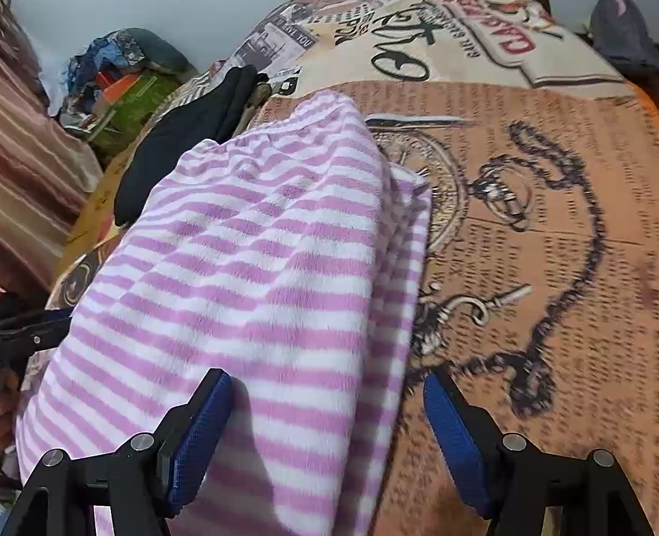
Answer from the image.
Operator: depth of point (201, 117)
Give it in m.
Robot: 0.385 m
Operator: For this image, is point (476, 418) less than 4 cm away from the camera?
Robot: No
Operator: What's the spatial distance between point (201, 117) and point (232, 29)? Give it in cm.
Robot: 134.9 cm
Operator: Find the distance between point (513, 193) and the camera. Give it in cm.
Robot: 18.8 cm
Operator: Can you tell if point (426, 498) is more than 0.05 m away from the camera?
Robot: Yes
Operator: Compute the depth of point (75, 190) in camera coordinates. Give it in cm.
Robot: 139.5 cm
